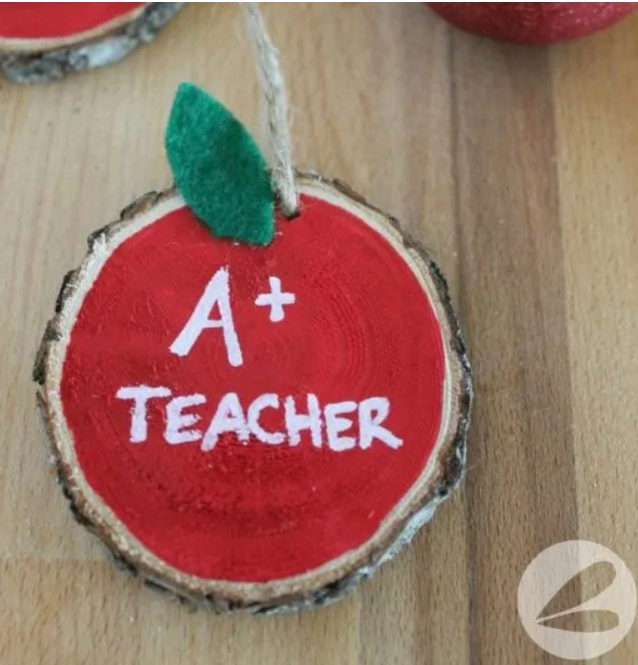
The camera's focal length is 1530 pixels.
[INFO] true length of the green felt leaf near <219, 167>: 3 centimetres
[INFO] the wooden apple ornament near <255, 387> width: 7 centimetres
